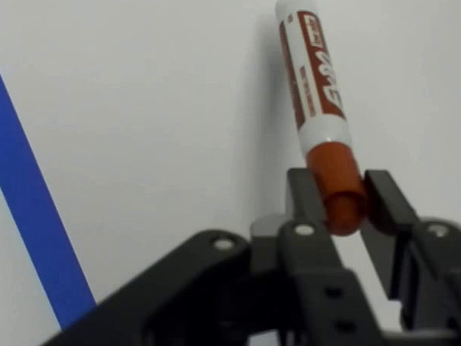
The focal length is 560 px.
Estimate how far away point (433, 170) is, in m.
0.28
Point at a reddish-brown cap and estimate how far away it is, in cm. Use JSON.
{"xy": [331, 161], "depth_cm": 17.2}
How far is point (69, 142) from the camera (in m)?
0.29
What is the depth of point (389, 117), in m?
0.28
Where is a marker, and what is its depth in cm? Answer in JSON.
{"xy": [317, 103], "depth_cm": 19.3}
